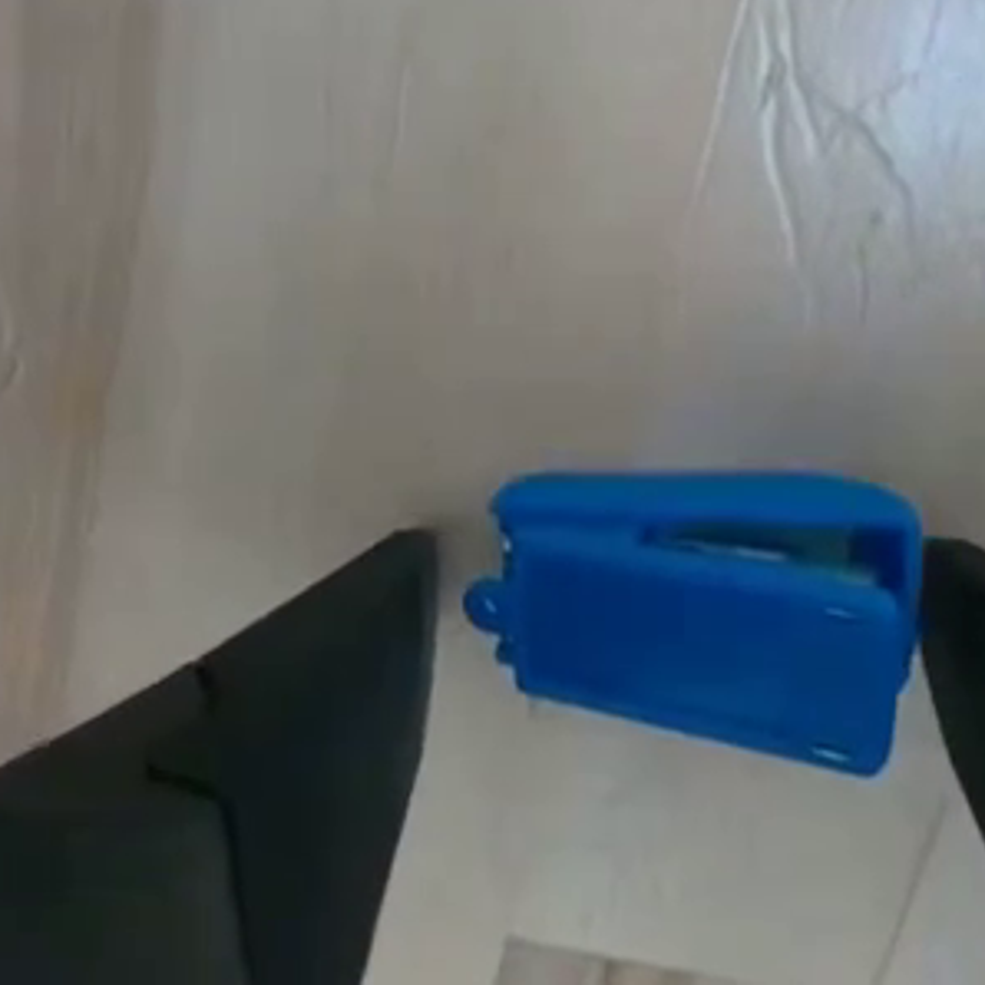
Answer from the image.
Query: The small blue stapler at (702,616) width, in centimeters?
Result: 2.4cm.
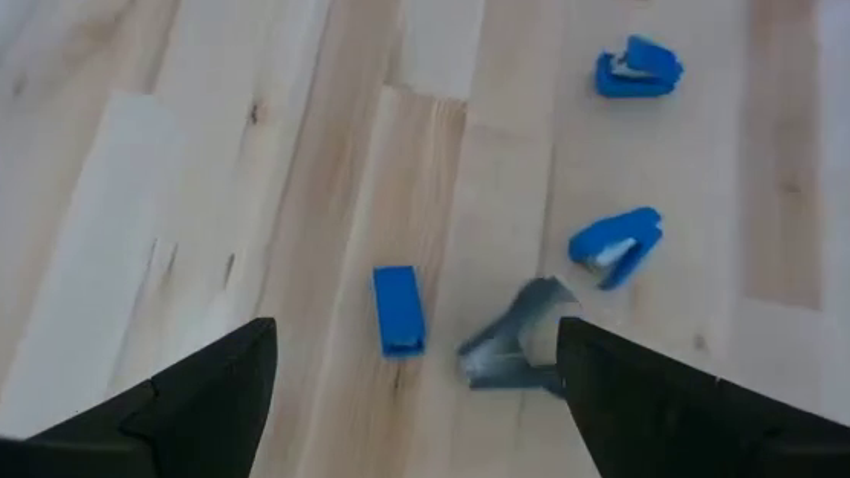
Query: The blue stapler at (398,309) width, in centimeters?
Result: 1.9cm.
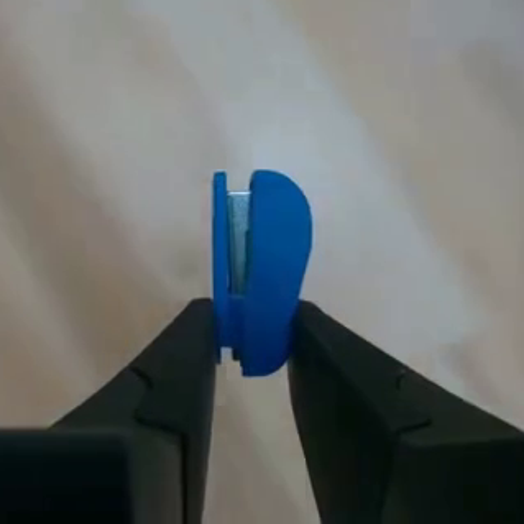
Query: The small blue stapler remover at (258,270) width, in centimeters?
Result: 1.7cm.
